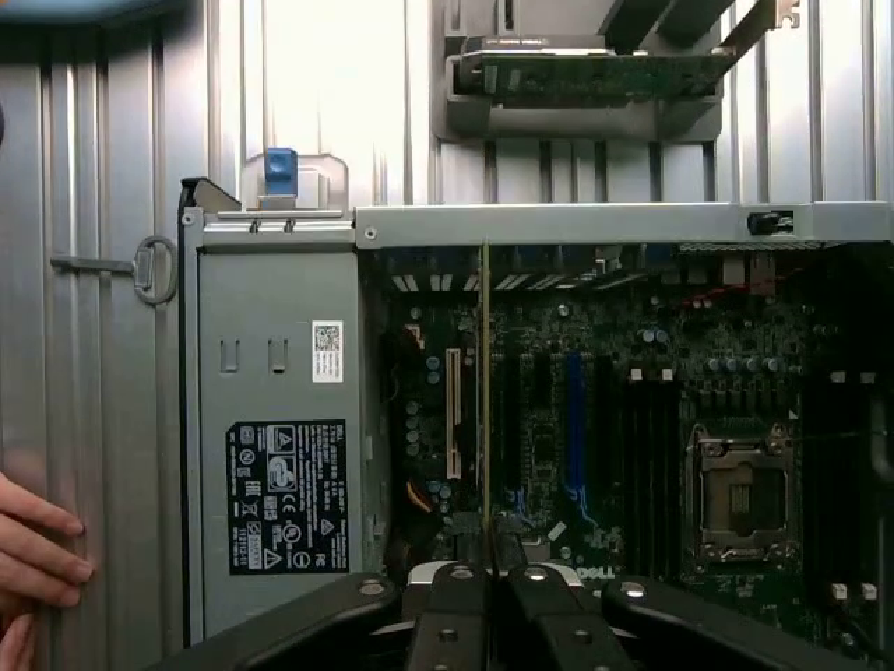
Question: How wide does the hand have to open to take the processor socket? Tell me briefly.
Answer: Somewhere near 0.075 metres.

Question: If you measured straight from the case at (560, 225) to the processor socket at (735, 488) with a ruler, what would you get? Answer in a sentence.
Answer: They're about 0.257 metres apart.

Question: The motherboard is how far from the camera? Tell me briefly.
Answer: 0.373 metres or so.

Question: Compute the depth of the case in camera coordinates. Tell me briefly.
Answer: Roughly 0.225 metres from the viewpoint.

